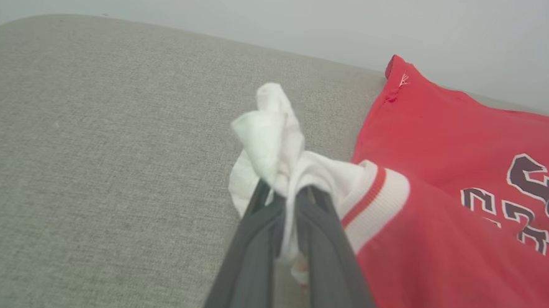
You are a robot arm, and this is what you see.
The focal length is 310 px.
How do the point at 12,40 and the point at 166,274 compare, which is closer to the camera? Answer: the point at 166,274
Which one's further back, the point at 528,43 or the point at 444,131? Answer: the point at 528,43
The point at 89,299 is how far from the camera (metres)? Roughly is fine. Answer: 0.15 m
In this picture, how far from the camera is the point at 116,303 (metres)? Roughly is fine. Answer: 0.15 m
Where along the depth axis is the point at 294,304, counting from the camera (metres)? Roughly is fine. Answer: 0.16 m
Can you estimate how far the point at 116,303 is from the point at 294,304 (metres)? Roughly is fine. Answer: 0.09 m
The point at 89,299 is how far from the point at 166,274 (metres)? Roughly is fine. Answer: 0.04 m
